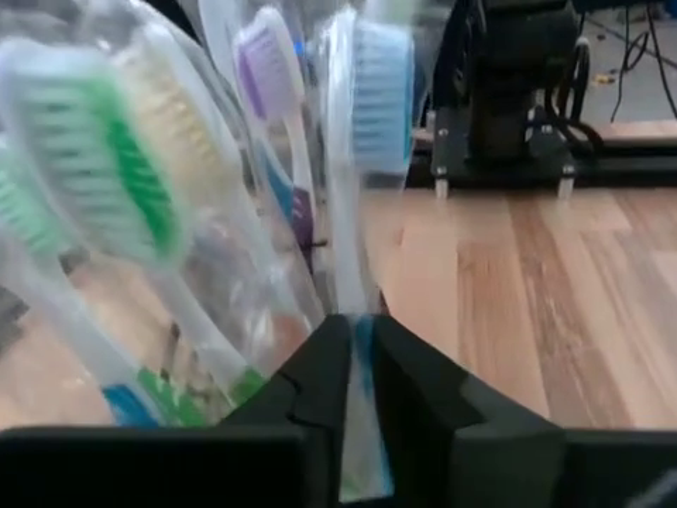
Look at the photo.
i need the depth for point x=495, y=120
Answer:
41.4 cm
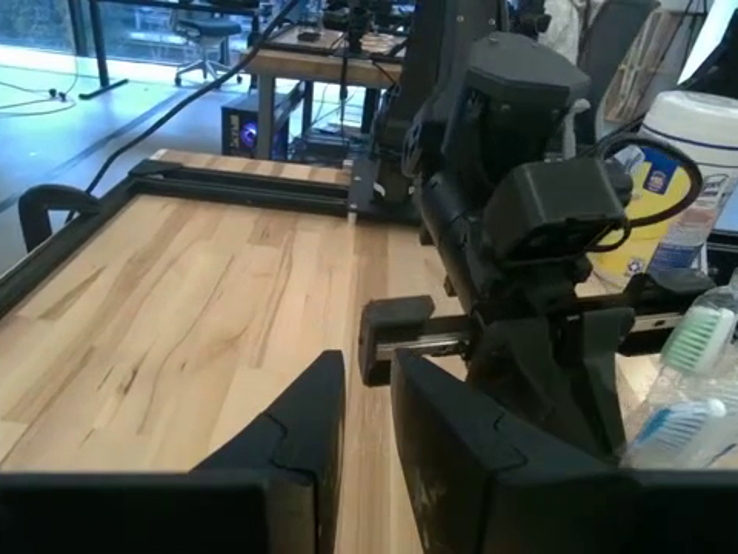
i need the depth for point x=466, y=448
Answer:
6.6 cm
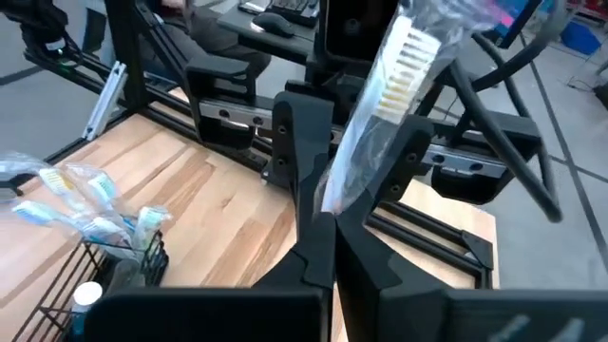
i need the depth for point x=181, y=161
Answer:
57.0 cm
